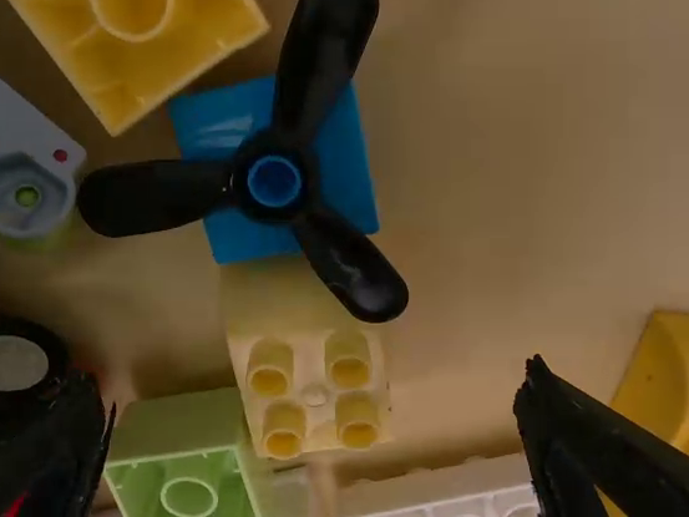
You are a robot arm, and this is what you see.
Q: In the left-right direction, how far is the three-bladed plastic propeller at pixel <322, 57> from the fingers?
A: 0.3 cm to the right.
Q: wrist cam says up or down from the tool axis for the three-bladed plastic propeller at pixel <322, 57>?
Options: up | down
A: up
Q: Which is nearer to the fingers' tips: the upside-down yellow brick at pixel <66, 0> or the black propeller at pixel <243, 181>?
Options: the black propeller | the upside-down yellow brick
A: the black propeller
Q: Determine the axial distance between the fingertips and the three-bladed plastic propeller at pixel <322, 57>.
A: 1.2 cm.
